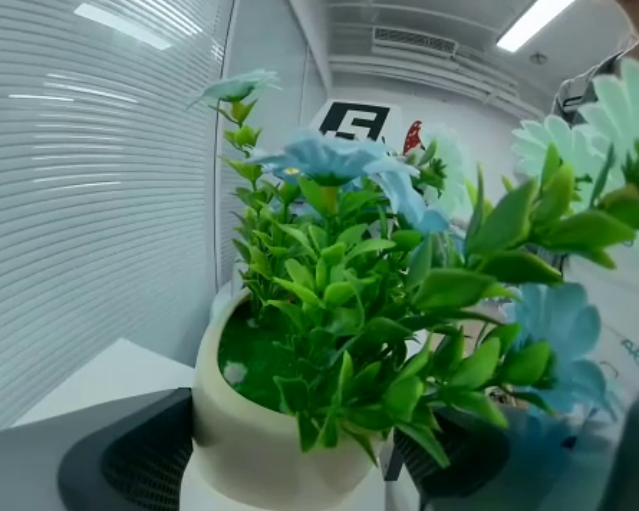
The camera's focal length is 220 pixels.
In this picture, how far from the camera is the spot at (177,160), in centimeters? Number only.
57.8
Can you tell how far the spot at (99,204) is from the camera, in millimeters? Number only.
357
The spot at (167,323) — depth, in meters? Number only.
0.617
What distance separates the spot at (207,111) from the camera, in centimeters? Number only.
65.2
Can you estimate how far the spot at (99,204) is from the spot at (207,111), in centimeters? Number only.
50.5
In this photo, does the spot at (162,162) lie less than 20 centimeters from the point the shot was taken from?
No
